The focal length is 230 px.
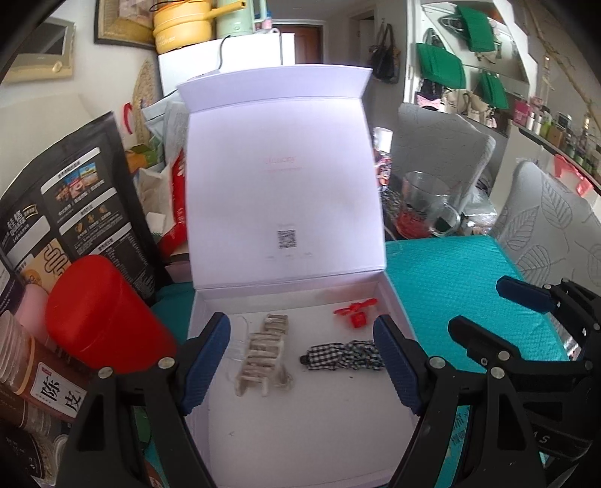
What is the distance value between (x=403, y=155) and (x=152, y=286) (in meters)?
0.875

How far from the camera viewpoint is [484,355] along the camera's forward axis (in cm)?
8.2

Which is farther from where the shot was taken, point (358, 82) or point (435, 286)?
point (435, 286)

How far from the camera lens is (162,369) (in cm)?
6.4

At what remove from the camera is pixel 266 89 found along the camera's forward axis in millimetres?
214

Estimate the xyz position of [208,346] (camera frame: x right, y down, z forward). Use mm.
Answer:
(-36, 37, 83)

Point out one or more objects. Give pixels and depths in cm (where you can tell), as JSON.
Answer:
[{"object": "glass mug", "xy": [424, 207]}, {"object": "red canister", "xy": [101, 319]}, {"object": "clear clip", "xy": [238, 338]}, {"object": "black printed pouch", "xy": [75, 195]}, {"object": "teal mat", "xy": [469, 293], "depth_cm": 27.4}, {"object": "small red clip", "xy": [355, 315], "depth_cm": 25.3}]

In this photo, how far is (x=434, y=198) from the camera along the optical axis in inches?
11.97

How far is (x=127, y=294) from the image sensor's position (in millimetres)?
162

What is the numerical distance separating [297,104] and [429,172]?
24.28 inches

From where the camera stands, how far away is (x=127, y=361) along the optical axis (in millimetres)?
151

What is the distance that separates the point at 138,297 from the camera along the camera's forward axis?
0.615ft

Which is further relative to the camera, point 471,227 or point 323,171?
point 471,227

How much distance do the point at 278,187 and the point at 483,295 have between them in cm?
33.6

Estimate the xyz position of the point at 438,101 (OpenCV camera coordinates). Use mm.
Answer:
(1068, -1169, 1233)

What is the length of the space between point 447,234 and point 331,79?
0.308 metres

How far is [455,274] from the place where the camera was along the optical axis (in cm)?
30.0

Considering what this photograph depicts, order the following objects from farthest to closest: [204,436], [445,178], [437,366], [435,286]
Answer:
[445,178], [435,286], [204,436], [437,366]
